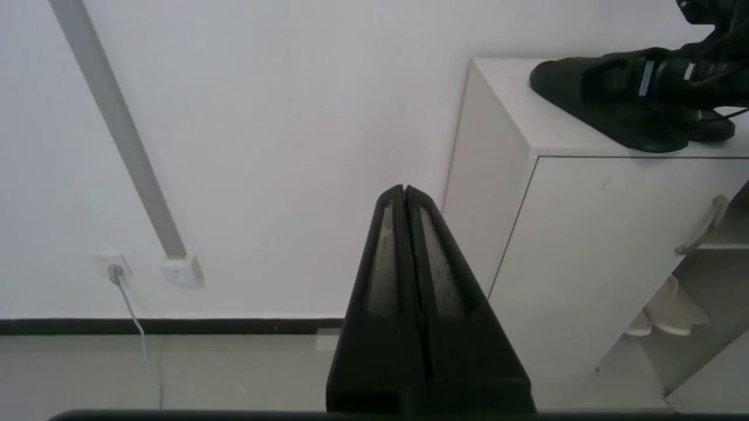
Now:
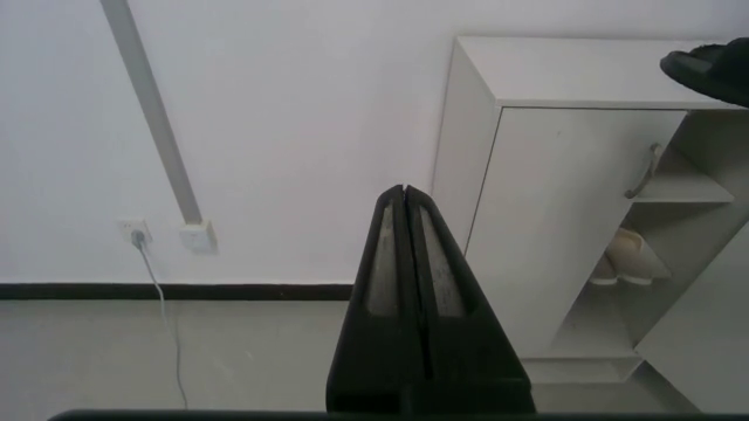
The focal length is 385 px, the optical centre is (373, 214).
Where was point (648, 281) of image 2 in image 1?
[687, 331]
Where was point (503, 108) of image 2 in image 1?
[539, 157]
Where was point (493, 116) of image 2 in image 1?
[526, 164]
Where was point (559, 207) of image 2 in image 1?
[598, 264]
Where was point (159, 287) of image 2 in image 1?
[138, 322]
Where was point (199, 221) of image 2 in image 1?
[183, 255]
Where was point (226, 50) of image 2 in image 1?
[206, 72]
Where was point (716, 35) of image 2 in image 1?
out of view
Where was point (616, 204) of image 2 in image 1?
[665, 256]
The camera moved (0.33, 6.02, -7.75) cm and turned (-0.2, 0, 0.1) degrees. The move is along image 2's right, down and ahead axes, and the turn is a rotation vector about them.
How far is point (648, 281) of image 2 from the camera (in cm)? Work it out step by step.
Same point in image 1: (687, 331)
Lens distortion: small
Corrected for the turn = (687, 331) rotated by (0.2, 0, -0.1) degrees = (687, 329)
Shift in y = 329 - 281 = 48 px
Pixels from centre = 329 - 214 = 115 px
Depth = (focal length * move down - pixels from centre * move ahead) / shift = (385 * 6.02 - 115 * (-7.75)) / 48 = (2317.7 - (-891.25)) / 48 = 3208.95 / 48 = 66.9 cm
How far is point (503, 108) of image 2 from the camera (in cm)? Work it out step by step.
Same point in image 1: (539, 157)
Lens distortion: small
Corrected for the turn = (539, 157) rotated by (0.2, 0, -0.1) degrees = (539, 155)
Shift in y = 155 - 108 = 47 px
Pixels from centre = 155 - 214 = -59 px
Depth = (focal length * move down - pixels from centre * move ahead) / shift = (385 * 6.02 - (-59) * (-7.75)) / 47 = (2317.7 - 457.25) / 47 = 1860.45 / 47 = 39.6 cm
